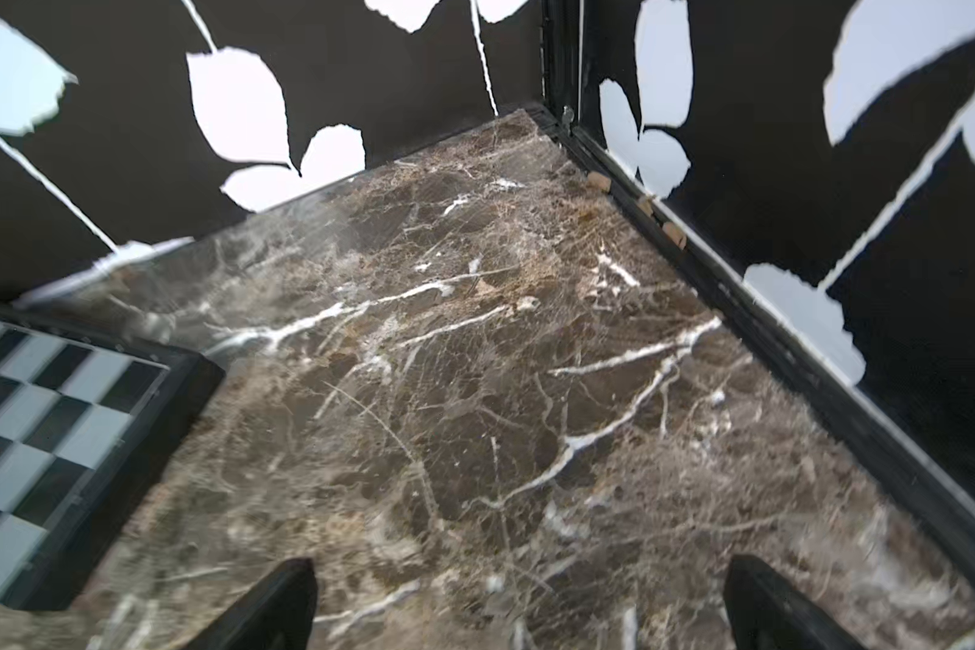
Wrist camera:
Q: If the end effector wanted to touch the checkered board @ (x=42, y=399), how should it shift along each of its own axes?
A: It's 30.8 cm left, 6.2 cm down and 15.8 cm forward.
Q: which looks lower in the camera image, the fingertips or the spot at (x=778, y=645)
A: The spot at (x=778, y=645) is lower in the camera image.
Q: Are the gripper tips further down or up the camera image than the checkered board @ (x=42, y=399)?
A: In the camera image, the gripper tips appear further down.
